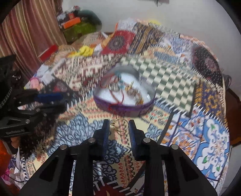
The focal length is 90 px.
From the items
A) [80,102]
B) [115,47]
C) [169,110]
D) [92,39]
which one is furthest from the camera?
[92,39]

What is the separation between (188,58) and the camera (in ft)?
1.14

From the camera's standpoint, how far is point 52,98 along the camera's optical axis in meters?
0.14

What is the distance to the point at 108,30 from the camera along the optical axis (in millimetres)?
1291

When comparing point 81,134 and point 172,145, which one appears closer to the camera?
point 172,145

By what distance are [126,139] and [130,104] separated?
0.05 m

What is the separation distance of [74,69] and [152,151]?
0.932 feet

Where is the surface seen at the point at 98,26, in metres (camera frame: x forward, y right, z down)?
(1.289, -0.357, -1.343)

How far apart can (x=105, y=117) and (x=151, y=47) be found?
1.354 ft

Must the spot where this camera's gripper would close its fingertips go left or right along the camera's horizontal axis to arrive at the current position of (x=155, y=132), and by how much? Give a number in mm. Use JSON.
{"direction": "right", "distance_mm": 61}

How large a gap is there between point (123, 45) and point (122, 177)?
539mm

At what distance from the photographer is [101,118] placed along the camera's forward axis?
15.1 centimetres

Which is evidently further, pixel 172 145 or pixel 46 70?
pixel 46 70

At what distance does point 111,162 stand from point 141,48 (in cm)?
49.5

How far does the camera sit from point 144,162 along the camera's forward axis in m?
0.11

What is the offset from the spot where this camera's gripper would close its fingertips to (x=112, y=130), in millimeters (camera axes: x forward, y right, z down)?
(10, -9, 11)

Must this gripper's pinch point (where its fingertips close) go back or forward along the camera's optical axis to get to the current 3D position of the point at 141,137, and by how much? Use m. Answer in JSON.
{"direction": "back", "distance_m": 0.045}

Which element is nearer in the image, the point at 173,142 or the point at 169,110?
the point at 173,142

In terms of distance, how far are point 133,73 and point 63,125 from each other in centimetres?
16.5

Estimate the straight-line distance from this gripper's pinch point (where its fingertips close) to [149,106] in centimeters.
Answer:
5.8

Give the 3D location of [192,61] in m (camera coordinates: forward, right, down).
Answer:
(0.336, 0.386, -0.197)

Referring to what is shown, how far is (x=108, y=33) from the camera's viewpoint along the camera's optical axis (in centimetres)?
75.8

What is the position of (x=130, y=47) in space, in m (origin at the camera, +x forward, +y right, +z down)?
(0.437, 0.067, -0.282)

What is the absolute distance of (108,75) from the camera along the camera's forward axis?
0.17 m

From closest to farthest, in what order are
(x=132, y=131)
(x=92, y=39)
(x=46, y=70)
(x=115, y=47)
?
(x=132, y=131), (x=115, y=47), (x=46, y=70), (x=92, y=39)

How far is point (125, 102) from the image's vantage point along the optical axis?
0.464 ft

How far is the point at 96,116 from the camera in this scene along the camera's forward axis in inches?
6.04
